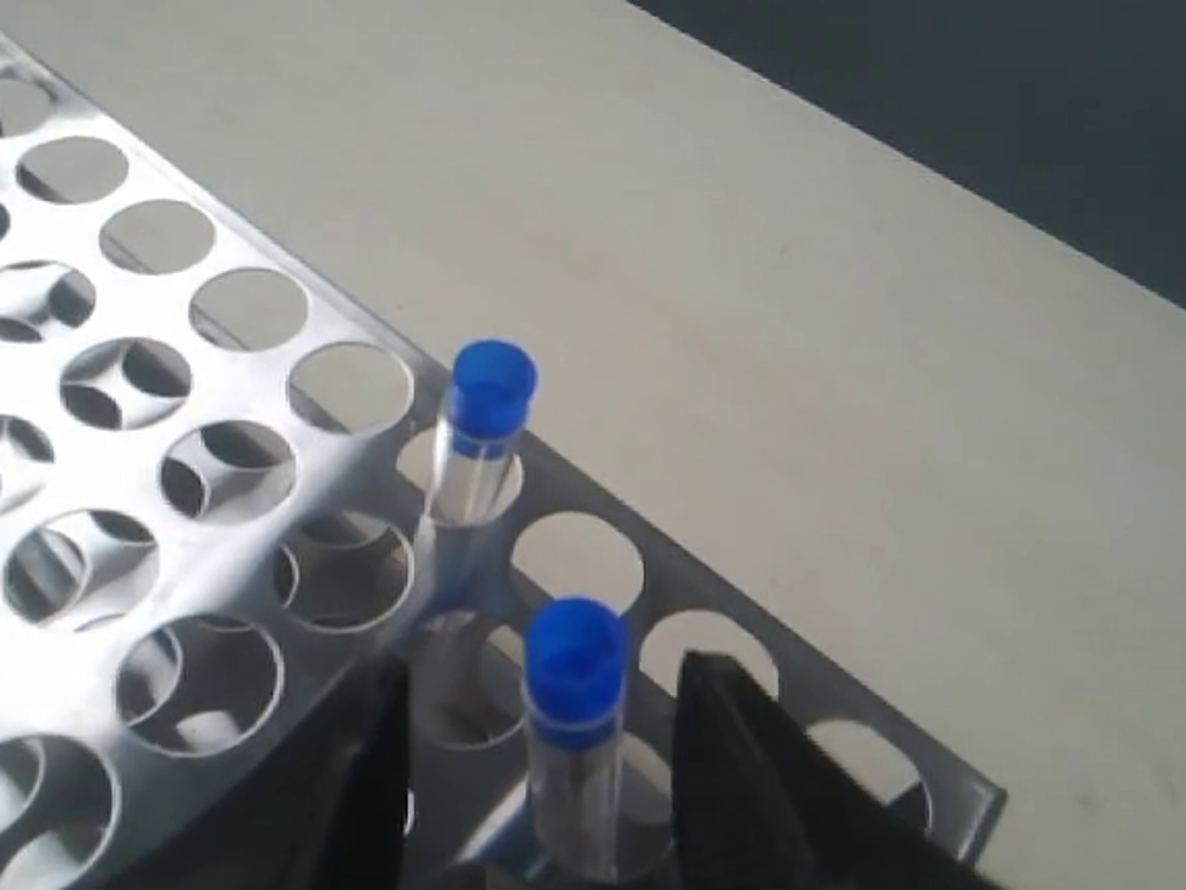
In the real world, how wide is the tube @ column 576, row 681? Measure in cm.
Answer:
1.1 centimetres.
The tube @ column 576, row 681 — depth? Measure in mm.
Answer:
116 millimetres.
